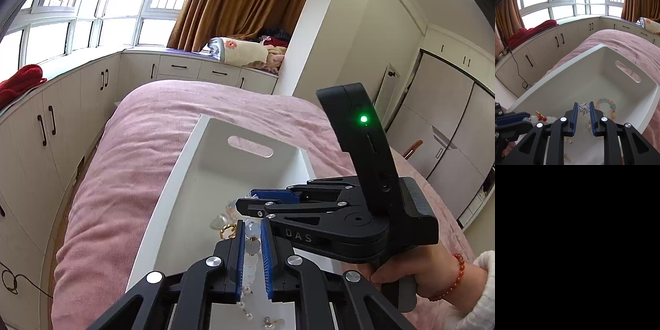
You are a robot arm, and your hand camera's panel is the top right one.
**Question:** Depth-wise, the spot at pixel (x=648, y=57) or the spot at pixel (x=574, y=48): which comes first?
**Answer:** the spot at pixel (x=648, y=57)

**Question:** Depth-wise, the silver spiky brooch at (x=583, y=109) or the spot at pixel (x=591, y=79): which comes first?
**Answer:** the silver spiky brooch at (x=583, y=109)

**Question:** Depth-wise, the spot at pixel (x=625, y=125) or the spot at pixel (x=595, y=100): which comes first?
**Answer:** the spot at pixel (x=625, y=125)

